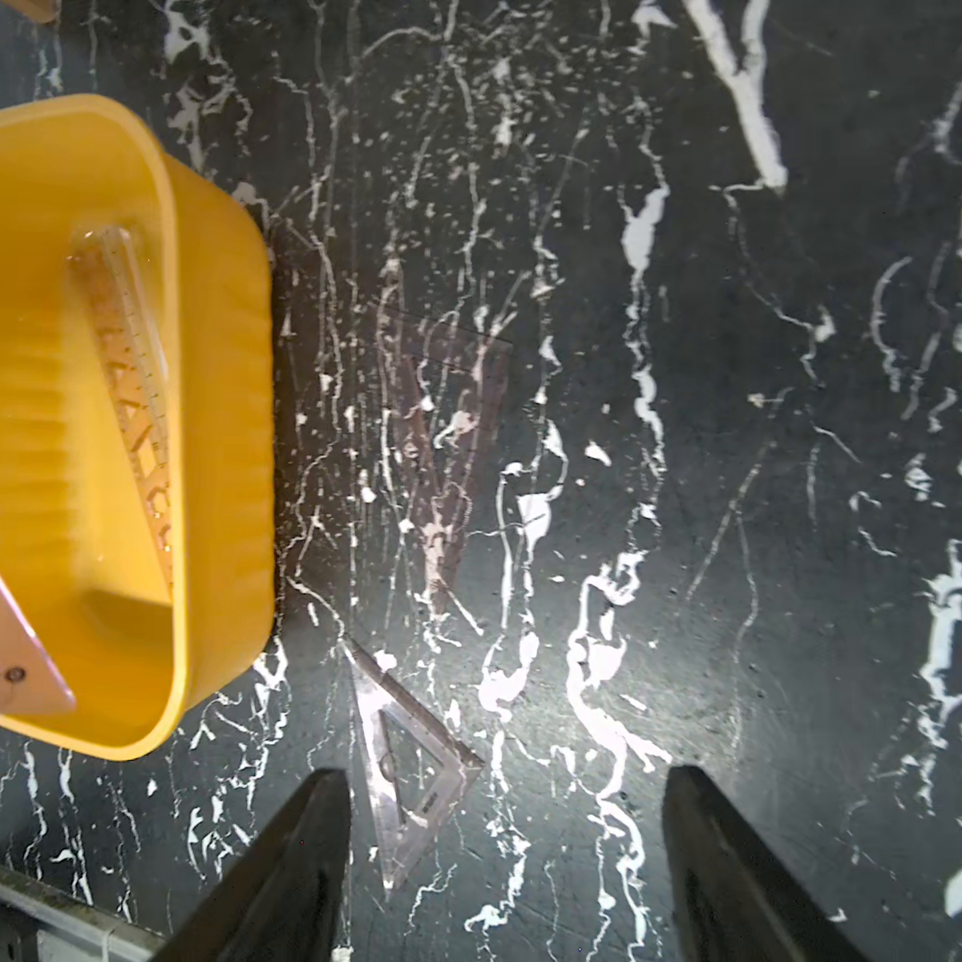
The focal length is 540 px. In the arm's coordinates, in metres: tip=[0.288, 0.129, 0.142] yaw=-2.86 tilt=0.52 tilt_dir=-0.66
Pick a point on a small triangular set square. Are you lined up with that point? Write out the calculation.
Small triangular set square: at (406, 774)
Going straight down, the gripper lands at: (615, 606)
Error right in the image ≈ -0.098 m
Error up in the image ≈ -0.085 m
Image right, in the arm's axes = (cos(yaw), sin(yaw)) = (cos(-2.86), sin(-2.86)) = (-0.961, -0.278)
Image up, in the arm's axes = (-sin(yaw), cos(yaw)) = (0.278, -0.961)
Move = error right × image right + error up × image up = -0.098 × (-0.961, -0.278) + (-0.085) × (0.278, -0.961) = (0.071, 0.109) m
New position = tip + move = (0.288, 0.129) + (0.071, 0.109) = (0.359, 0.238) m
Length of the move = √(0.071² + 0.109²) = 0.130 m
Lined up (within 0.02 m)? 0.130 ≥ 0.02, so no
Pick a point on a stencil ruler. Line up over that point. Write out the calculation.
Stencil ruler: at (127, 400)
Going straight down, the gripper lands at: (615, 606)
Error right in the image ≈ -0.261 m
Error up in the image ≈ 0.084 m
Image right, in the arm's axes = (cos(yaw), sin(yaw)) = (cos(-2.86), sin(-2.86)) = (-0.961, -0.278)
Image up, in the arm's axes = (-sin(yaw), cos(yaw)) = (0.278, -0.961)
Move = error right × image right + error up × image up = -0.261 × (-0.961, -0.278) + 0.084 × (0.278, -0.961) = (0.274, -0.008) m
New position = tip + move = (0.288, 0.129) + (0.274, -0.008) = (0.562, 0.121) m
Length of the move = √(0.274² + (-0.008)²) = 0.274 m
Already lined up (within 0.02 m)? 0.274 ≥ 0.02, so no
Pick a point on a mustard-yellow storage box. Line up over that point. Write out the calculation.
Mustard-yellow storage box: at (228, 276)
Going straight down, the gripper lands at: (615, 606)
Error right in the image ≈ -0.155 m
Error up in the image ≈ 0.125 m
Image right, in the arm's axes = (cos(yaw), sin(yaw)) = (cos(-2.86), sin(-2.86)) = (-0.961, -0.278)
Image up, in the arm's axes = (-sin(yaw), cos(yaw)) = (0.278, -0.961)
Move = error right × image right + error up × image up = -0.155 × (-0.961, -0.278) + 0.125 × (0.278, -0.961) = (0.184, -0.077) m
New position = tip + move = (0.288, 0.129) + (0.184, -0.077) = (0.472, 0.052) m
Length of the move = √(0.184² + (-0.077)²) = 0.199 m
Already lined up (within 0.02 m)? 0.199 ≥ 0.02, so no
